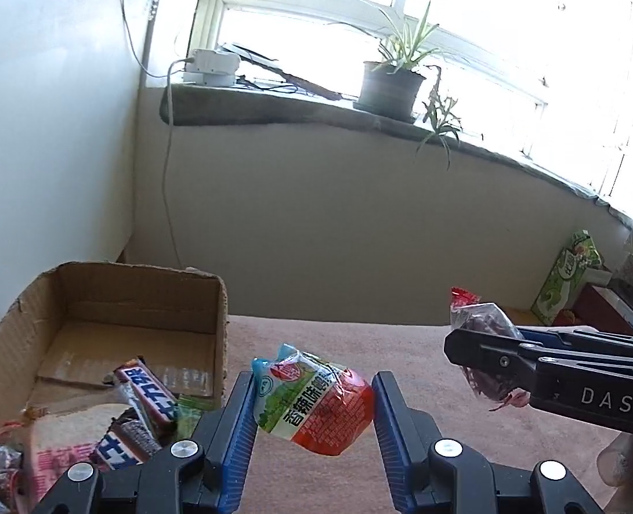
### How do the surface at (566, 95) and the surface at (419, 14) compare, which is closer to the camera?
the surface at (419, 14)

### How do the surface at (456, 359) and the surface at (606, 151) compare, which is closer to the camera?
the surface at (456, 359)

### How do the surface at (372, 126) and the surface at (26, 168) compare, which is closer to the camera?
the surface at (26, 168)

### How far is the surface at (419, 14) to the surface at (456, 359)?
1573 mm

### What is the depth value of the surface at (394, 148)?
704 mm

